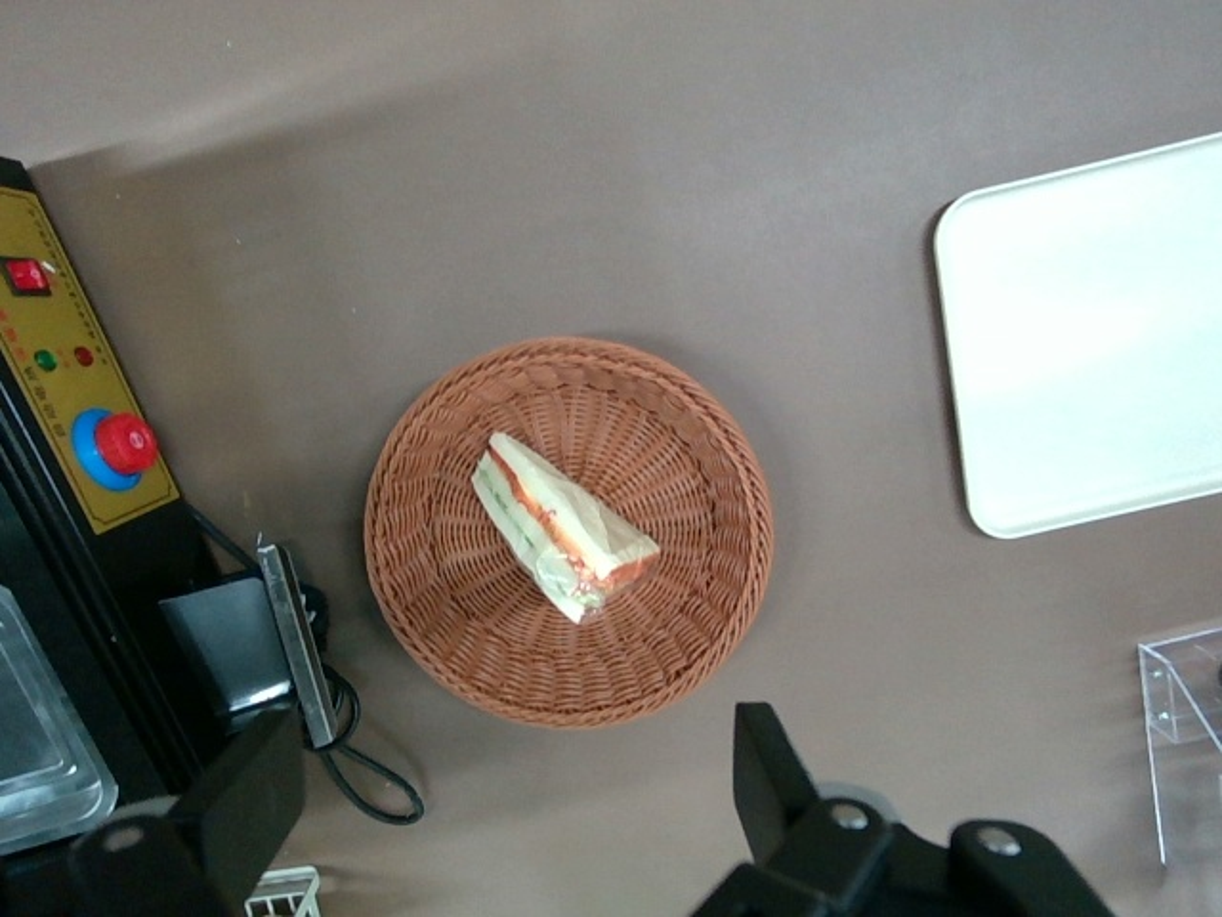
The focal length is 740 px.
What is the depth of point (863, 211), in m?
0.534
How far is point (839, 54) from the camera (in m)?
0.511
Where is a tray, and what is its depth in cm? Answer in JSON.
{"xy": [1089, 323], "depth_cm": 55.2}
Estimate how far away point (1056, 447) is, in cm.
57.3
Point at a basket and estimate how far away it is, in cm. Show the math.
Position in the image: (440, 612)
Endpoints: (363, 533), (772, 533)
Apparent size = 772 - 363 = 409 px
Real size ≈ 29.4 cm
Distance from the camera = focal length × real size / apparent size = 740 × 29.4 / 409 = 53.2 cm
